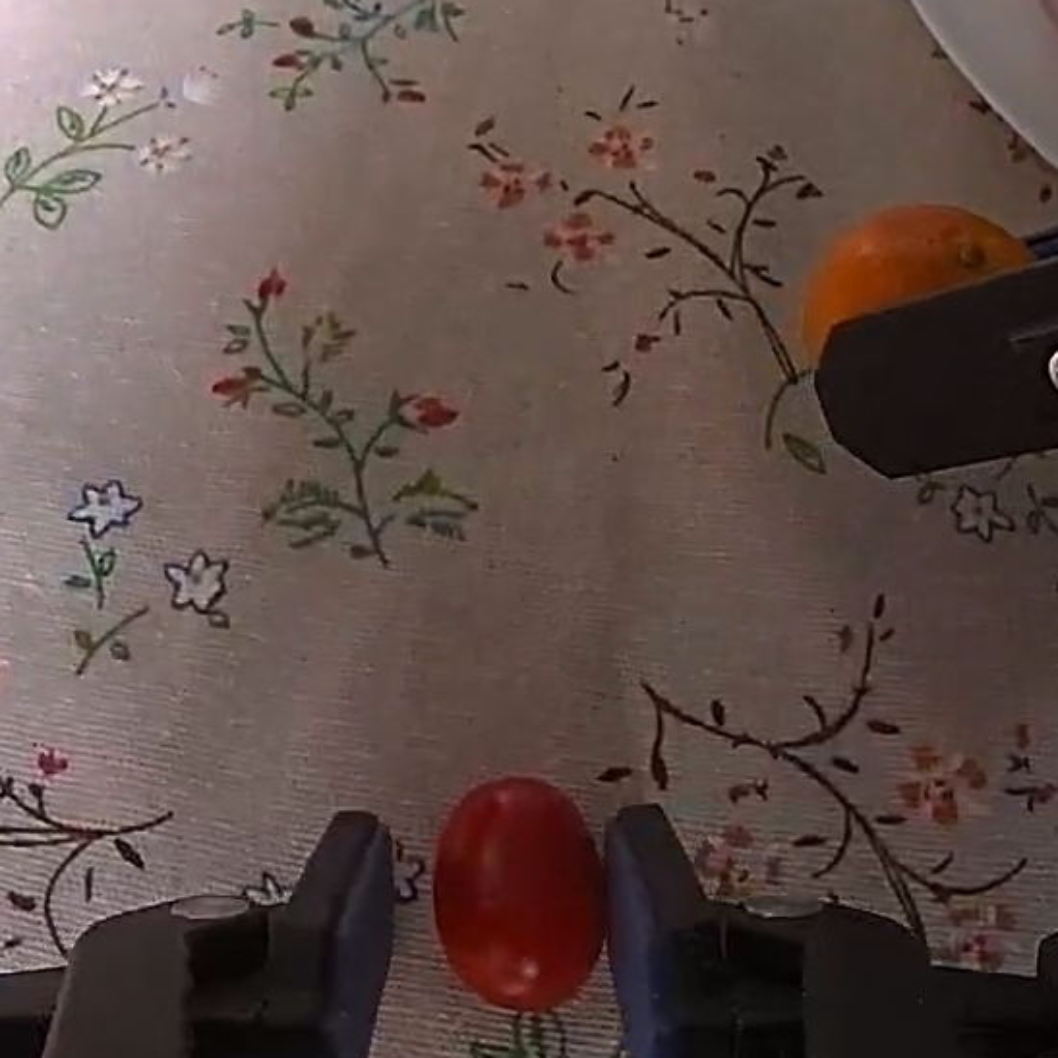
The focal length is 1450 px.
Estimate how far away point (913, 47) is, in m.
0.25
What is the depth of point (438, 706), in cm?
18.4
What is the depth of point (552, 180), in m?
0.23
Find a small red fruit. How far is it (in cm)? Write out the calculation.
Location: (513, 852)
Edge pixels: (512, 778), (523, 1009)
Size in pixels = sqrt((523 - 512)^2 + (1009 - 778)^2) = 231 px
Physical size: about 2.6 cm
Distance from the camera = focal length * physical size / size in pixels = 1450 * 2.6 / 231 = 16.3 cm
